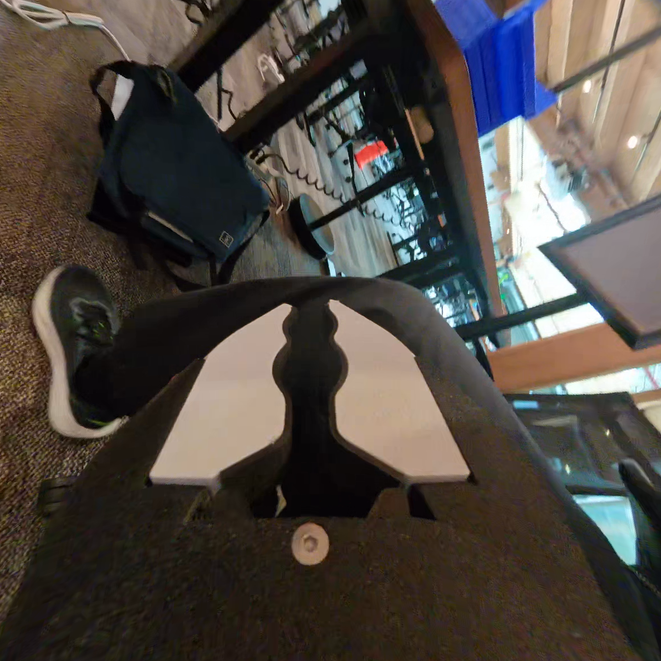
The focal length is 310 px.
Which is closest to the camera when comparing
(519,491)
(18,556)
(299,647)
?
(299,647)

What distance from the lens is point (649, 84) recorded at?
403.8 centimetres

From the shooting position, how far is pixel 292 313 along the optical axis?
0.12 m

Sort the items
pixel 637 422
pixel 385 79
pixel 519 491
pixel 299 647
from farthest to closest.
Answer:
pixel 637 422 > pixel 385 79 > pixel 519 491 > pixel 299 647

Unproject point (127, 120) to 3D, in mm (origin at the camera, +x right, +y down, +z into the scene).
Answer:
(-422, -430, 619)

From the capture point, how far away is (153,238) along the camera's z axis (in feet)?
2.56

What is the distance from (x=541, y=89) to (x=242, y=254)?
3.139 ft

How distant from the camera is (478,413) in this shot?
79mm

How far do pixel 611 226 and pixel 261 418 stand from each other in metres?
0.67

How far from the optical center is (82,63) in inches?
31.41

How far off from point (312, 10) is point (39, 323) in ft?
19.32

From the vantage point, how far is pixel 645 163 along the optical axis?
4.63 metres

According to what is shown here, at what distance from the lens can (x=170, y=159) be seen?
0.71 m

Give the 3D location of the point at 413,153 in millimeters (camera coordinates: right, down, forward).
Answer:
(295, -651, 1177)

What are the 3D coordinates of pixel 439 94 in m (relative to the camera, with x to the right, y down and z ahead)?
(0.171, -0.382, 0.520)

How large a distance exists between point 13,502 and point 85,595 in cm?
62.1

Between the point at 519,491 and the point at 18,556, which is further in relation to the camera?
the point at 18,556

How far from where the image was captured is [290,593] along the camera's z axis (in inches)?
1.74

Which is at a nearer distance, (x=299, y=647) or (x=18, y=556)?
(x=299, y=647)

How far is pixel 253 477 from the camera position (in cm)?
6.7

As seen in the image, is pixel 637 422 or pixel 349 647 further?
pixel 637 422

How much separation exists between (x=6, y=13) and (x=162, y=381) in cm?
104.4
